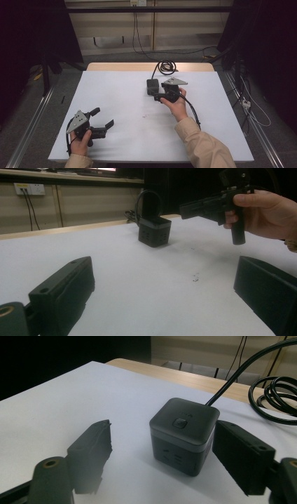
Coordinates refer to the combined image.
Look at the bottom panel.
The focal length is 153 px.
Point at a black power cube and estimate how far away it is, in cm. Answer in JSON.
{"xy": [183, 433], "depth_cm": 14.0}
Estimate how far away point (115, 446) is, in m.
0.212
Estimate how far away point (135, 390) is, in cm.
32.0
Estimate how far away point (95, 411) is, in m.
0.280
